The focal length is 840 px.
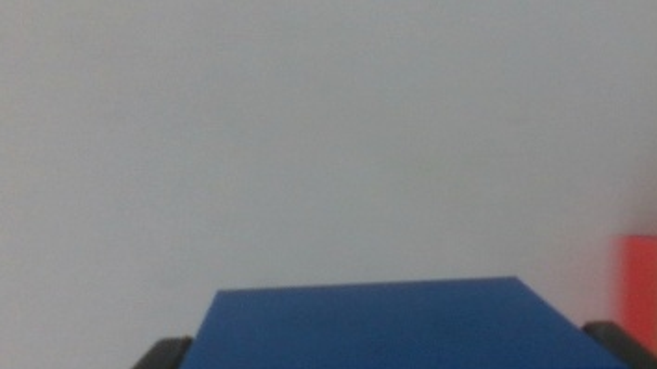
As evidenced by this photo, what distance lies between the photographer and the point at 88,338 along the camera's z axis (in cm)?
30.5

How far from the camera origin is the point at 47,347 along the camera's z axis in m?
0.306

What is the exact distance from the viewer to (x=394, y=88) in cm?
30.1

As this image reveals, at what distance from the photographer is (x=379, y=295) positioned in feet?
0.489

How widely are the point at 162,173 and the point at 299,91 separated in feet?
0.188

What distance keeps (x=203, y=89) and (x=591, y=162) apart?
0.142 meters

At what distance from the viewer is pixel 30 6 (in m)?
0.309

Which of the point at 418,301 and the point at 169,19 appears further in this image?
the point at 169,19

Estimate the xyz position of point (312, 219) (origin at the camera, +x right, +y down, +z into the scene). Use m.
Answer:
(-0.006, 0.013, 0.302)

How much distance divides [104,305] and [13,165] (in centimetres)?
5.9

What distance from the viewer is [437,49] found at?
301 millimetres

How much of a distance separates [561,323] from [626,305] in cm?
18.4

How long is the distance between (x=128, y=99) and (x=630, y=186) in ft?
0.598

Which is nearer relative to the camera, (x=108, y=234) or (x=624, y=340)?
(x=624, y=340)

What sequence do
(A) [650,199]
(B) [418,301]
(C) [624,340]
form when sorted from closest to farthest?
(C) [624,340] < (B) [418,301] < (A) [650,199]

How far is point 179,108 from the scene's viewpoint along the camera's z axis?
0.305 metres

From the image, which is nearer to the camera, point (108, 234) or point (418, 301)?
point (418, 301)

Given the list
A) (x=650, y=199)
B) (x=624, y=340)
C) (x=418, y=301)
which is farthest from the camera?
(x=650, y=199)

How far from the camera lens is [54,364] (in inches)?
12.04

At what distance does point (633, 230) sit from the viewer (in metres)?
0.295

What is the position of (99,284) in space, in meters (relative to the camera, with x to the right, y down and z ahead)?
(-0.081, 0.036, 0.306)

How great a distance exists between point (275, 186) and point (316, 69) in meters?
0.045

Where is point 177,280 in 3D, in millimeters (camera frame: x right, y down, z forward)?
(-54, 35, 304)
